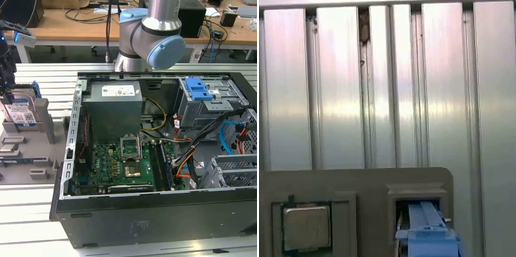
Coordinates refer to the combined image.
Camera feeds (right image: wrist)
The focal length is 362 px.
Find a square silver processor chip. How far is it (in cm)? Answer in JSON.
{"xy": [308, 226], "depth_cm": 25.6}
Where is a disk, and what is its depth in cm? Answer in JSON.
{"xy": [433, 249], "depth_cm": 12.0}
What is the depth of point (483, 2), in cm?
27.6
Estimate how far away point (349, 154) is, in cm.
27.3
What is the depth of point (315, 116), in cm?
27.3
